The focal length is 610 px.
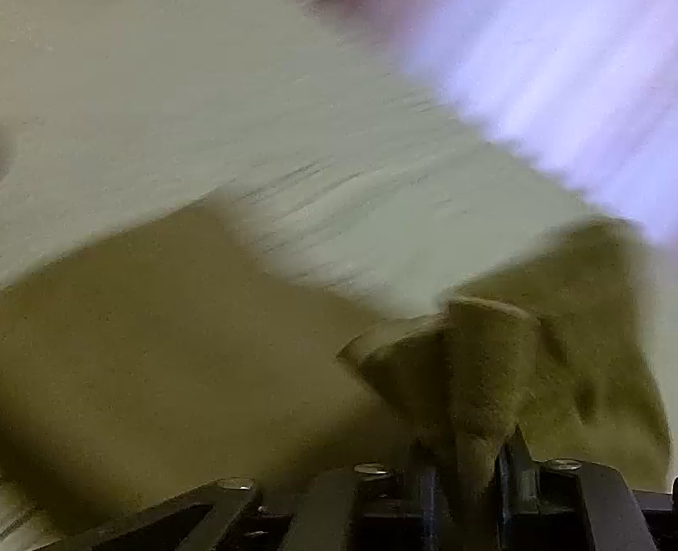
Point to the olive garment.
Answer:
(486,371)

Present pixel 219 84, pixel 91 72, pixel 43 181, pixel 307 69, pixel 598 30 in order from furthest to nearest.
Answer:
1. pixel 598 30
2. pixel 307 69
3. pixel 219 84
4. pixel 91 72
5. pixel 43 181

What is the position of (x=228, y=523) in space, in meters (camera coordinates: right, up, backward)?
(-0.016, -0.033, -0.079)

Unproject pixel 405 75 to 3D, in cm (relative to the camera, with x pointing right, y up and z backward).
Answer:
(14.1, 45.5, -134.6)

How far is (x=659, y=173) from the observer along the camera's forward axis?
173.3cm

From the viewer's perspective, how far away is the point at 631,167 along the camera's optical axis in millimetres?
1762

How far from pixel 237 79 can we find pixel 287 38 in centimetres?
35.0

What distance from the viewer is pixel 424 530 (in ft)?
0.28

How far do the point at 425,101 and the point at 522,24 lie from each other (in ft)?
2.65

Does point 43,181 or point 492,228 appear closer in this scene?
point 43,181

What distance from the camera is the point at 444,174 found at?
0.78 meters

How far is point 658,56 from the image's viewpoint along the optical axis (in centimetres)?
164.9

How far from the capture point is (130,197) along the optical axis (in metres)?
0.31

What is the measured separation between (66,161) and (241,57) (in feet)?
1.44

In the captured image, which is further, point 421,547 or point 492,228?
point 492,228

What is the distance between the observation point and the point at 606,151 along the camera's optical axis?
177.8 cm

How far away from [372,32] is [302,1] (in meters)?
0.59

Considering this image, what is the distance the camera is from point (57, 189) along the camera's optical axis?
10.82 inches
